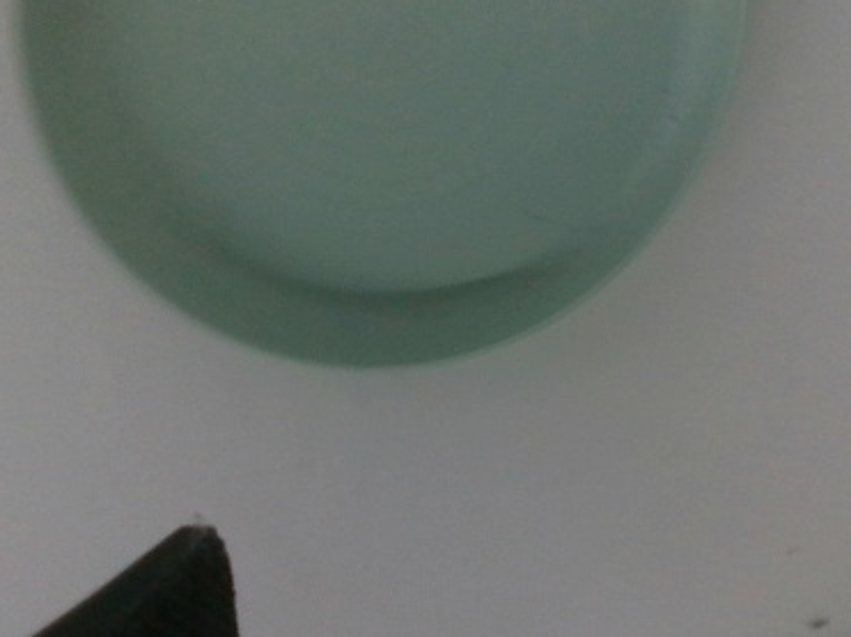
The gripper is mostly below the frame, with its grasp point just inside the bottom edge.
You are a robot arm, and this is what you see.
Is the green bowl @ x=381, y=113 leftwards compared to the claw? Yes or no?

Yes.

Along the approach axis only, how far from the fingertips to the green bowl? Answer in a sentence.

In the pointing direction, the distance still to close between the jaws and the green bowl is 17.9 centimeters.

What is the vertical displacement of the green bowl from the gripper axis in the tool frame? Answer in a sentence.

In the tool frame, the up-or-down offset from the tool line to the green bowl is 3.3 centimeters up.

